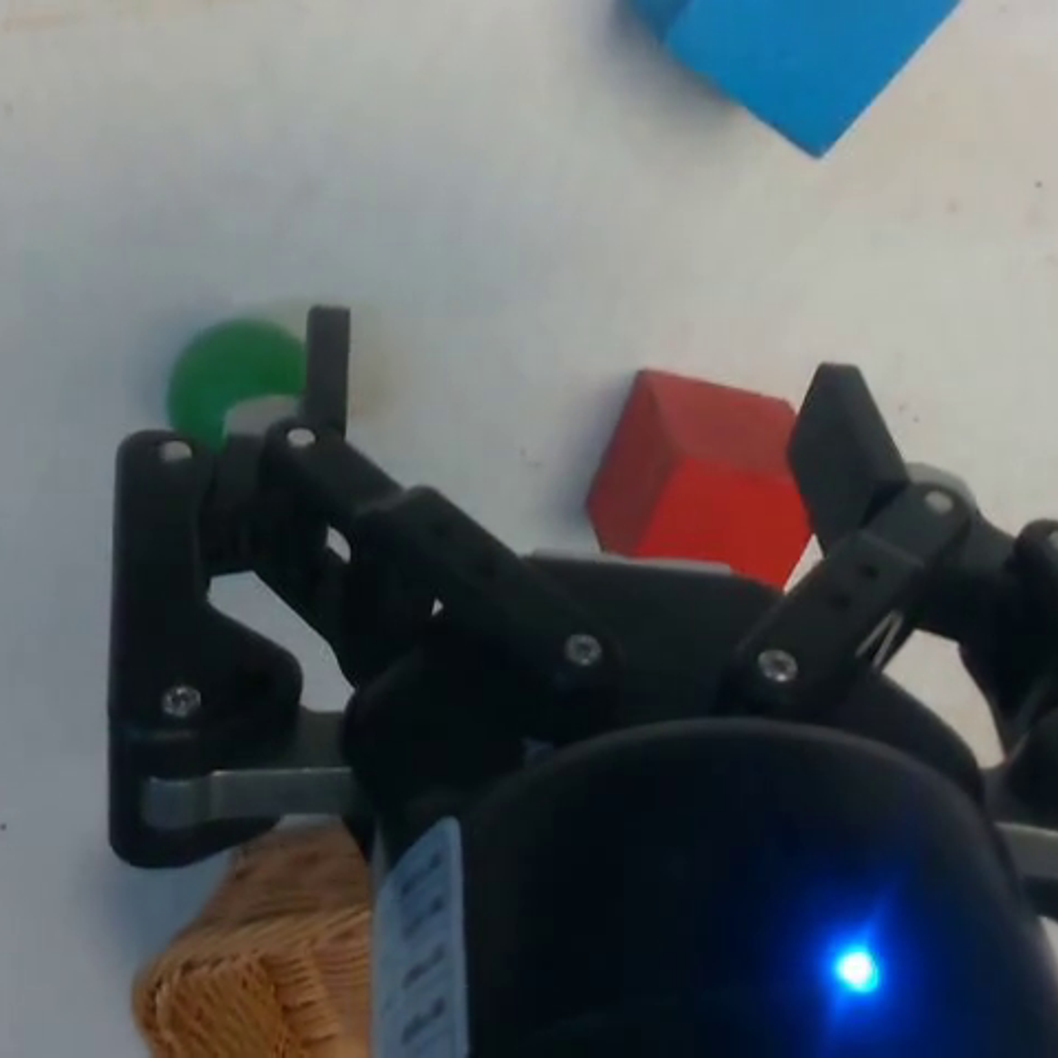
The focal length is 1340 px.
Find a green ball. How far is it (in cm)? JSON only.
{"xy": [239, 362], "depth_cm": 35.2}
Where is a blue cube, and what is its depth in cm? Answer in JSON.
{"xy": [805, 65], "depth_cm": 29.5}
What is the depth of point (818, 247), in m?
0.38
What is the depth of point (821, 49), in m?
0.29
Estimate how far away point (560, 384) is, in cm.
39.9
